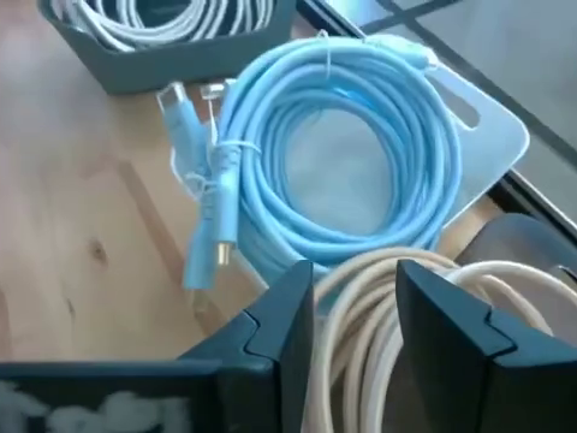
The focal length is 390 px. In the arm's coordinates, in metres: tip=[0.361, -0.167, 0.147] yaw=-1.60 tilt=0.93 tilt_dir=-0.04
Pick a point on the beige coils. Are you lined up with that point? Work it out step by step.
Beige coils: pixel (385, 345)
Where the gripper would land if lowered vertically: (348, 349)
Gap right in the picture ≈ 0.015 m
Gap up in the picture ≈ -0.001 m
Picture right, in the arm's axes = (cos(yaw), sin(yaw)) = (cos(-1.60), sin(-1.60)) = (-0.029, -1.000)
Picture up, in the arm's axes = (-sin(yaw), cos(yaw)) = (1.000, -0.029)
Move = gap right * picture right + gap up * picture up = 0.015 * (-0.029, -1.000) + (-0.001) * (1.000, -0.029) = (-0.001, -0.015) m
Goal = tip + move = (0.361, -0.167) + (-0.001, -0.015) = (0.360, -0.182) m
Length of the move = sqrt((-0.001)^2 + (-0.015)^2) = 0.015 m
Lined up (within 0.02 m)? 0.015 < 0.02, so yes
